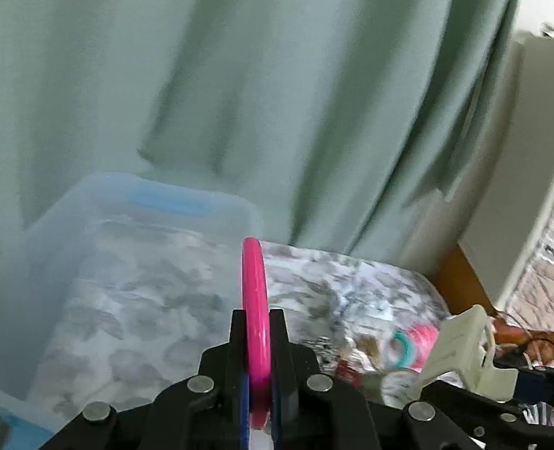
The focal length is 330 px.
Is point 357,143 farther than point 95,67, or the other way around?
point 357,143

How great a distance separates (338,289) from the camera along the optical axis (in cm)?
56.0

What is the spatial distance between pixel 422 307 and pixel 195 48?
583 mm

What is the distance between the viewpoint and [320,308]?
50.7 cm

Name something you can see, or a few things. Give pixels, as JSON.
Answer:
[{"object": "pink-rimmed round mirror", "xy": [255, 295]}, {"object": "clear plastic container", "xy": [49, 295]}]

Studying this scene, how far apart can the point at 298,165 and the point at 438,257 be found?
363mm

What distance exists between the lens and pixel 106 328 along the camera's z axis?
366 mm

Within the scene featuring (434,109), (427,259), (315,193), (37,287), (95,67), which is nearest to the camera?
(37,287)

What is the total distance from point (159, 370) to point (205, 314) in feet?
0.38

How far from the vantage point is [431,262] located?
2.156 ft

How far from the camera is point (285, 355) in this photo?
0.301 ft

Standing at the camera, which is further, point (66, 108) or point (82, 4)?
point (66, 108)

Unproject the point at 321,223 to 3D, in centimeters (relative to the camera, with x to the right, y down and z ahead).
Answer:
(7.8, -0.2, 58.2)

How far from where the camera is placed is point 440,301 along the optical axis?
1.921ft

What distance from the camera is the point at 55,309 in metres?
0.35

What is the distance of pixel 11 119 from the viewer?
0.825ft

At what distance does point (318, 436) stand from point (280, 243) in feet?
1.79

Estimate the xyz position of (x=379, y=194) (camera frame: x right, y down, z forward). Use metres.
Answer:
(0.179, -0.054, 0.563)
